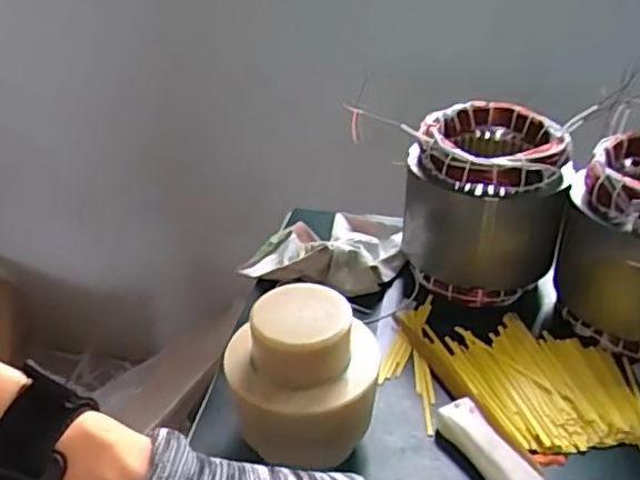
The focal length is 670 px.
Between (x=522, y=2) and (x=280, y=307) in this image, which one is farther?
(x=522, y=2)

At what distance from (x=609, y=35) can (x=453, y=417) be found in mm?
1076

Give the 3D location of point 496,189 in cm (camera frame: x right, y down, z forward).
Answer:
(16.1, -4.6, 61.1)

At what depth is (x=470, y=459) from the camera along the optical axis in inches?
20.11

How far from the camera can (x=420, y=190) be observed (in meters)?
0.650

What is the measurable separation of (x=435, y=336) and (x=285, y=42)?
94.2 centimetres

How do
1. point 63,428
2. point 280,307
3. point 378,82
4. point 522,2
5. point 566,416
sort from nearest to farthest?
1. point 63,428
2. point 280,307
3. point 566,416
4. point 522,2
5. point 378,82

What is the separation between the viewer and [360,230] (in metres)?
0.778

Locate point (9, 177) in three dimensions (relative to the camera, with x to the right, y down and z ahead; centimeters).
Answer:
(-66.3, -13.4, 143.1)

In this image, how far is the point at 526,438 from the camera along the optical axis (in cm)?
52.9

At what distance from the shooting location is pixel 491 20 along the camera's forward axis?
4.295 feet

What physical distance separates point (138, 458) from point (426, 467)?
1.091 feet

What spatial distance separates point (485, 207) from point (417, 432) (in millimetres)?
217

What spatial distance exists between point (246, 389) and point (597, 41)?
1184mm

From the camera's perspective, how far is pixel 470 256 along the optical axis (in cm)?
66.0

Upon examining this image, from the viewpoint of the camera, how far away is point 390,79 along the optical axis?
1487 mm

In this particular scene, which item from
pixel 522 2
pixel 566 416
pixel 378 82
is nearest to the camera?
pixel 566 416

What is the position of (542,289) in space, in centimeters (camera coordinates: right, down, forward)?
(22.8, 5.1, 68.5)

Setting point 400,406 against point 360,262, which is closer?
point 400,406

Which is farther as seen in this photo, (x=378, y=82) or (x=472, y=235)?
(x=378, y=82)

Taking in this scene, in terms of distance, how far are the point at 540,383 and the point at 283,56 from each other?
3.411 ft

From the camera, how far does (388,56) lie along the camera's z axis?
4.673 feet

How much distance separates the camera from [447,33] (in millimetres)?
1359
